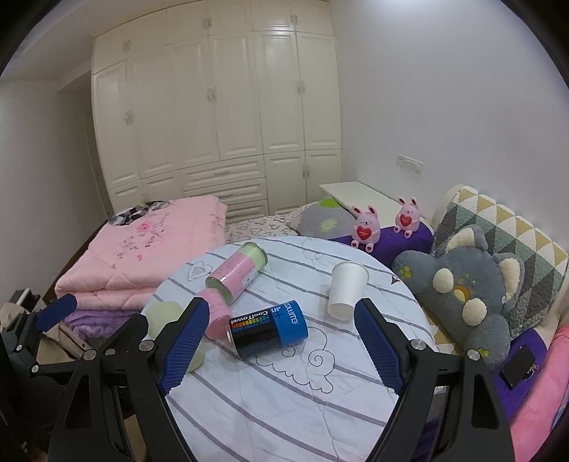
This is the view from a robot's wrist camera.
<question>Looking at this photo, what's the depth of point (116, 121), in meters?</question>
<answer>Around 1.360 m.</answer>
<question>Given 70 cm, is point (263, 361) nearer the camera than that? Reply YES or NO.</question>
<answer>YES.</answer>
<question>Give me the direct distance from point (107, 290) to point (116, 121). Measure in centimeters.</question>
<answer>Around 164.6 cm.</answer>
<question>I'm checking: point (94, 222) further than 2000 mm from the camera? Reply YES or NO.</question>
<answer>YES.</answer>
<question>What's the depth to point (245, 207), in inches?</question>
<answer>Around 82.1 in.</answer>
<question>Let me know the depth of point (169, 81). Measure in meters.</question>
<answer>Around 1.341 m.</answer>
